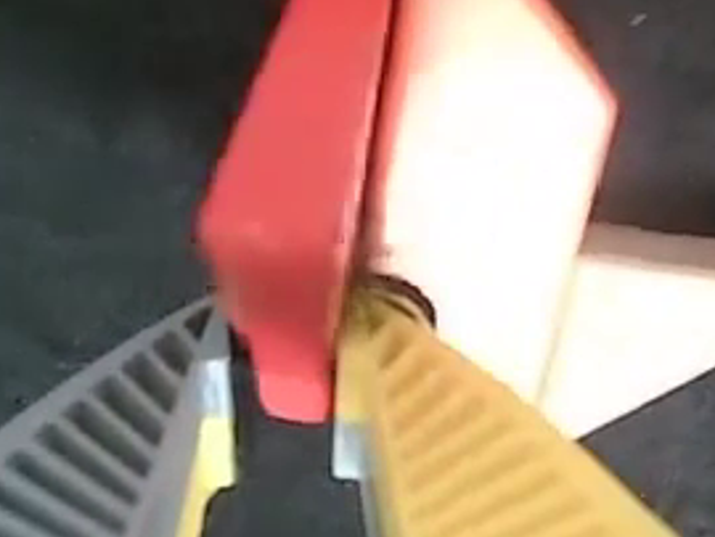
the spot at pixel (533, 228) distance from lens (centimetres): 15.0
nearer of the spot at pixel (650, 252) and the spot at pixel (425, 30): spot at pixel (425, 30)
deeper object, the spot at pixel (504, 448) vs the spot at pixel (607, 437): spot at pixel (607, 437)
